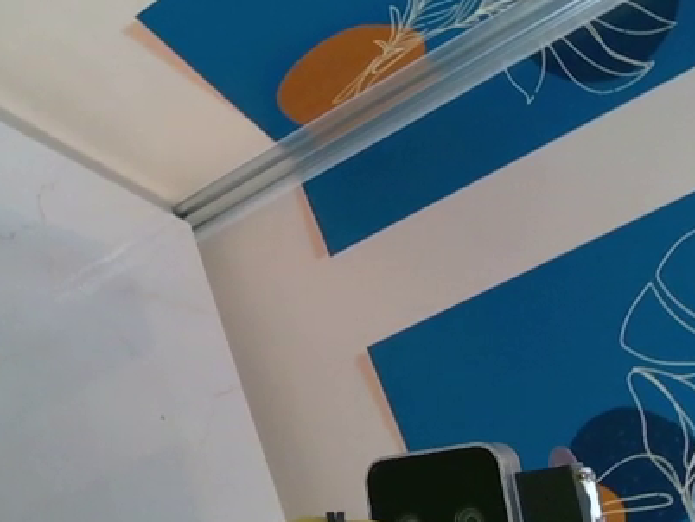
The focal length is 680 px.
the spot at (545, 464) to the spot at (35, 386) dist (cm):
44.4
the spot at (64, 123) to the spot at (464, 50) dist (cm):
40.8
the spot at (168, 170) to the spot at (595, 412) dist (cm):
49.7
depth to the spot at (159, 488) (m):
0.492
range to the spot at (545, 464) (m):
0.623
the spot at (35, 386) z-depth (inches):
16.9
